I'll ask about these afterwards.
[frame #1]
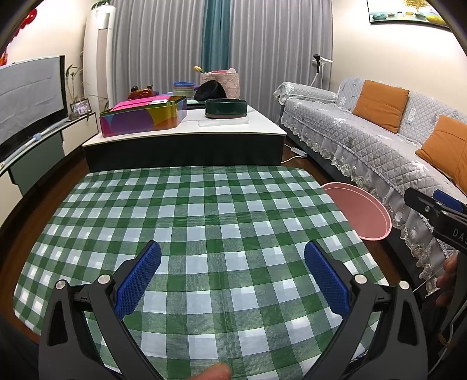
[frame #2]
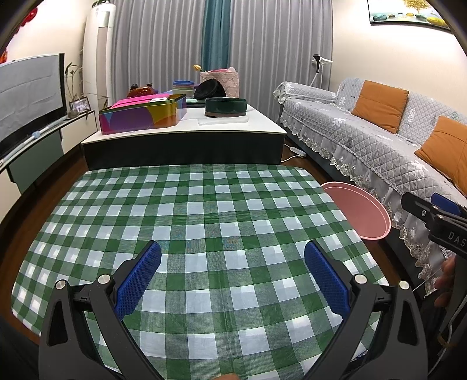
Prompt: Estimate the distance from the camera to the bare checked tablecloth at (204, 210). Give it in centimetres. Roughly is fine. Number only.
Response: 33

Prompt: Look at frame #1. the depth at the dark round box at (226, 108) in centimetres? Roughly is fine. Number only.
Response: 51

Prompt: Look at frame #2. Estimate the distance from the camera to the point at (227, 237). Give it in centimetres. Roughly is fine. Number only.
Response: 28

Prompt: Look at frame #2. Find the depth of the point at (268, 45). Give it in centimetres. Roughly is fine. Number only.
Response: 165

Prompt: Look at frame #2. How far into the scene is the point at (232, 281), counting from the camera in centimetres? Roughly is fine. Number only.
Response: 22

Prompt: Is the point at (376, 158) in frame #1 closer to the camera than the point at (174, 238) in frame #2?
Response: No.

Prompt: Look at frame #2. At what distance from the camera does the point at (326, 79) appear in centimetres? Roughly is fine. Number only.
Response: 188

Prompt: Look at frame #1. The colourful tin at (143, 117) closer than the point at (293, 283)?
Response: No.

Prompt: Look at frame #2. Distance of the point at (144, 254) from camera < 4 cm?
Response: No.

